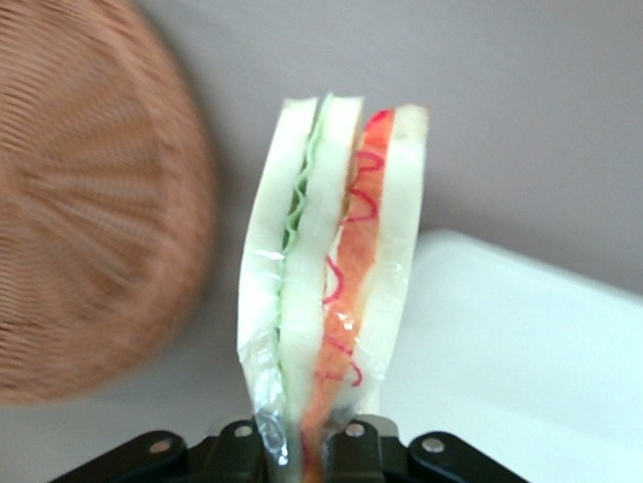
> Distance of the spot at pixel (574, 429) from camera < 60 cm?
Yes.
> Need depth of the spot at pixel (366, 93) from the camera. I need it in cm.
30.3 cm.
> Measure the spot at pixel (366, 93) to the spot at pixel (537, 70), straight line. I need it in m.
0.111 m.
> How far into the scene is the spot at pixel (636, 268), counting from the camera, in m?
0.318 m.
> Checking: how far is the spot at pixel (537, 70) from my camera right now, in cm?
29.2 cm.
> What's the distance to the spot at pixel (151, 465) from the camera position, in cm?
10.5 cm.
